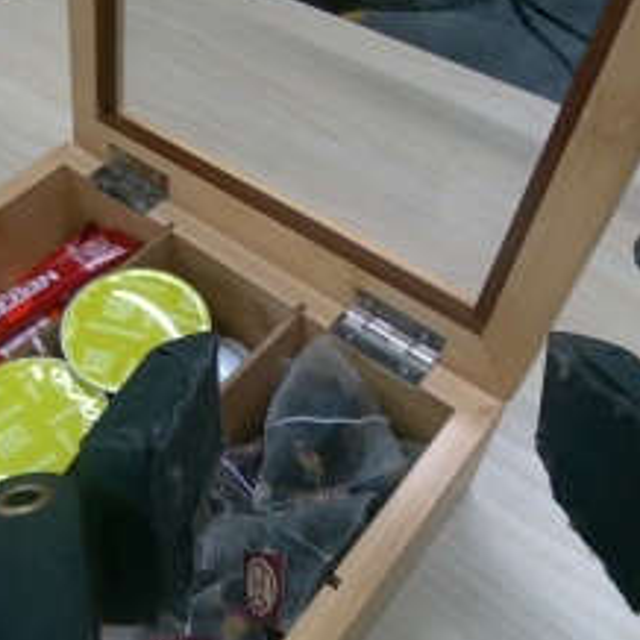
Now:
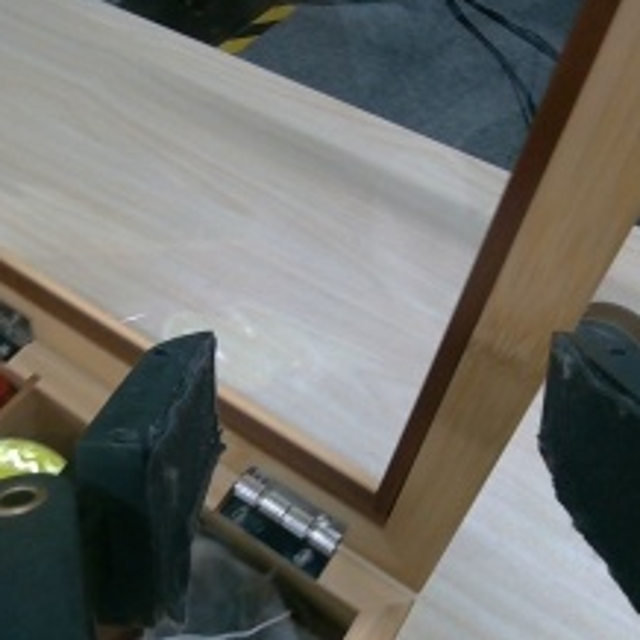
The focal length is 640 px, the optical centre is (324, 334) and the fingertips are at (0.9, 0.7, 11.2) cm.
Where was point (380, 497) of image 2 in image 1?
[479, 306]
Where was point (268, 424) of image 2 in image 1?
[378, 254]
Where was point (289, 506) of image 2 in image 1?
[391, 330]
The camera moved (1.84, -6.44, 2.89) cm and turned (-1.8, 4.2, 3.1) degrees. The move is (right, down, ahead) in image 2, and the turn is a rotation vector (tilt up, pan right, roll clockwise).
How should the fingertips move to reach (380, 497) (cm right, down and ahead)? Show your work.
In image 1: (479, 306)
Lens distortion: small
Corrected for the turn = (479, 306) rotated by (1.8, -4.2, -3.1) degrees = (428, 279)
Shift in y = 279 - 497 = -218 px
Pixels from centre = 279 - 334 = -55 px
Depth = (focal length * move down - pixels from centre * move ahead) / shift = (640 * (-6.44) - (-55) * 2.89) / (-218) = (-4121.6 - (-158.95)) / (-218) = -3962.65 / (-218) = 18.2 cm
Right of the camera = (x - centre x) * depth / focal length = (380 - 324) * 18.2 / 640 = 1.6 cm
Down from the camera = (y - centre y) * depth / focal length = (497 - 334) * 18.2 / 640 = 4.6 cm
From the fingertips = (right, down, depth) - fingertips = (1.6, 4.6, 18.2) - (0.9, 0.7, 11.2) = (0.7, 3.9, 7.0) cm
Would the fingertips close on that exact spot? no
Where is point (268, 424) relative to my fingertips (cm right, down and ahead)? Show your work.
In image 1: (378, 254)
Lens distortion: small
Corrected for the turn = (378, 254) rotated by (1.8, -4.2, -3.1) degrees = (326, 232)
Shift in y = 232 - 424 = -192 px
Pixels from centre = 232 - 334 = -102 px
Depth = (focal length * move down - pixels from centre * move ahead) / shift = (640 * (-6.44) - (-102) * 2.89) / (-192) = (-4121.6 - (-294.78)) / (-192) = -3826.82 / (-192) = 19.9 cm
Right of the camera = (x - centre x) * depth / focal length = (268 - 324) * 19.9 / 640 = -1.7 cm
Down from the camera = (y - centre y) * depth / focal length = (424 - 334) * 19.9 / 640 = 2.8 cm
From the fingertips = (right, down, depth) - fingertips = (-1.7, 2.8, 19.9) - (0.9, 0.7, 11.2) = (-2.6, 2.1, 8.7) cm
Would the fingertips close on that exact spot? no
